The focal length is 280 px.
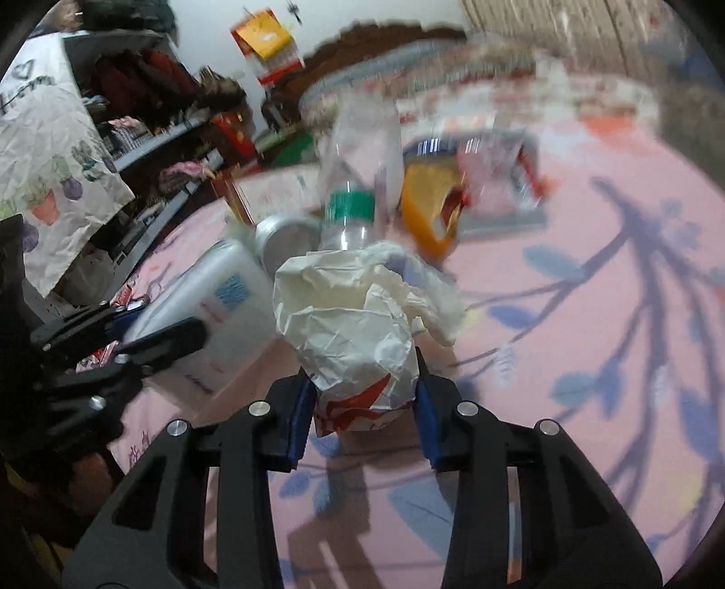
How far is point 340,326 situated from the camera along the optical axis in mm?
91

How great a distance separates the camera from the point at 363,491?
10.5cm

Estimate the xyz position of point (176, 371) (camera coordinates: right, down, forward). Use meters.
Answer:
(-0.100, 0.043, 0.121)

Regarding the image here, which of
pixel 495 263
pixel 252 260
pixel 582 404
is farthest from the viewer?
pixel 495 263

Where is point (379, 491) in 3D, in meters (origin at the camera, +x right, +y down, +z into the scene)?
(0.008, 0.091, 0.103)

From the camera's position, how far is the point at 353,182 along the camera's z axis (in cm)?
17.5

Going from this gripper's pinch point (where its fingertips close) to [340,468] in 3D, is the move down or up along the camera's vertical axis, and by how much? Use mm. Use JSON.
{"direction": "down", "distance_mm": 50}

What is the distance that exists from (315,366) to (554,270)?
0.491 ft

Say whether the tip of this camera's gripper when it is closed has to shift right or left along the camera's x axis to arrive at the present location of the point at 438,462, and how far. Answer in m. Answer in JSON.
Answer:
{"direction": "right", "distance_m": 0.020}

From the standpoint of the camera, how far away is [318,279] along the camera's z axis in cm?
9.6

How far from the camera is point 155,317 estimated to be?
4.62 inches

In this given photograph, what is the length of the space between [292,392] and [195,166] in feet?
5.845

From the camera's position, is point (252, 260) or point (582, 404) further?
point (252, 260)

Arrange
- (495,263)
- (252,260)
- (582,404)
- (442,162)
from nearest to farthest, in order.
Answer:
(582,404)
(252,260)
(495,263)
(442,162)

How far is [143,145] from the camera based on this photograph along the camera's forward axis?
95.7cm

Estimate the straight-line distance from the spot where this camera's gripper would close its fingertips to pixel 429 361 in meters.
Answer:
0.035

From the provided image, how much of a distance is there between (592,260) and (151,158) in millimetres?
1807

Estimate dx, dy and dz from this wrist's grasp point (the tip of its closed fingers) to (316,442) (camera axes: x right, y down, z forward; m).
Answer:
(-0.025, 0.043, 0.001)

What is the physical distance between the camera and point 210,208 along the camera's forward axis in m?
0.611

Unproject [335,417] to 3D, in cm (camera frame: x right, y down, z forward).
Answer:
(-1.0, 4.8, 9.8)

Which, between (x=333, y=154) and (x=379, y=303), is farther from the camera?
(x=333, y=154)

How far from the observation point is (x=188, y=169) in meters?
1.300

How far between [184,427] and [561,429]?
11.3 centimetres

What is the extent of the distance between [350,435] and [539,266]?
0.487 ft

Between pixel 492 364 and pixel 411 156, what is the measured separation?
18.5 centimetres

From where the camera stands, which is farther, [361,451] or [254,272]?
[254,272]

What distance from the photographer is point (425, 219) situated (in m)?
0.165
